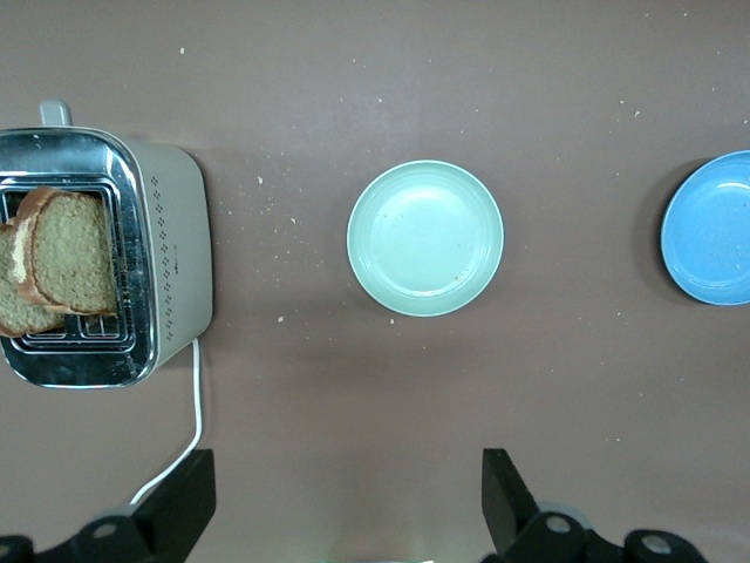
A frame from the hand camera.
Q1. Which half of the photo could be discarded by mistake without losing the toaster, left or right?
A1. Right

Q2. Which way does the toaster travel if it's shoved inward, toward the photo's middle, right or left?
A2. Right

